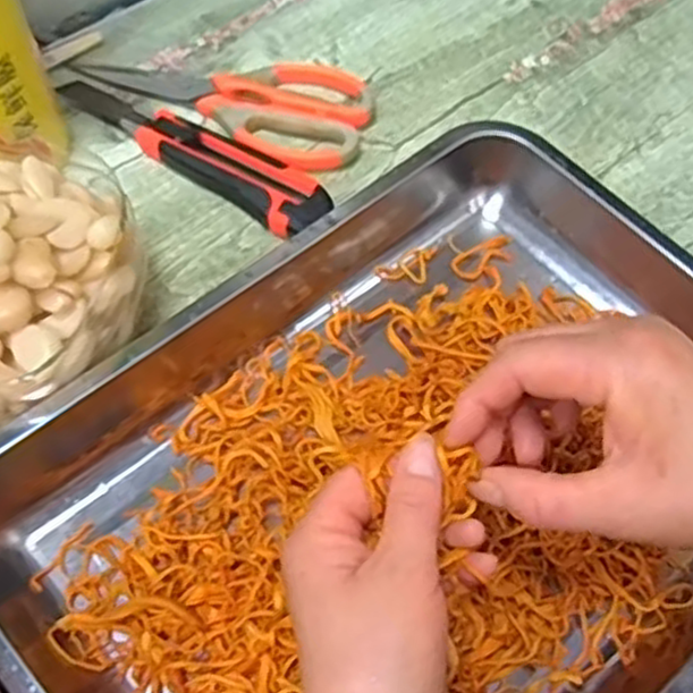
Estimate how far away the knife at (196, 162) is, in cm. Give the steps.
Opposite edges: (77, 76), (313, 225)
Real span parallel to the image plane: about 17.6 cm
Span in pixels = sqrt((313 - 77)^2 + (225 - 76)^2) = 279 px
Focal length: about 810 px
Distance = focal length * real span / span in pixels = 810 * 17.6 / 279 = 51.1 cm
